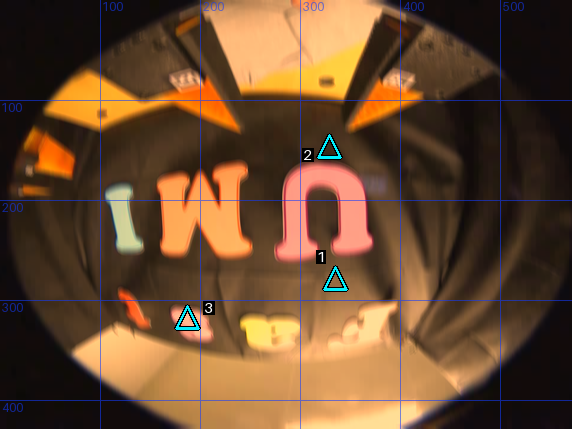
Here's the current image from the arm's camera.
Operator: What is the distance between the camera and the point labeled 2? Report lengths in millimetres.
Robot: 542
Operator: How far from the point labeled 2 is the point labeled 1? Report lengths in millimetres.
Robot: 502
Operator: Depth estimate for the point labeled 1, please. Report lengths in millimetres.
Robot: 618
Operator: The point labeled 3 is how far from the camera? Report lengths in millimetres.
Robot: 653
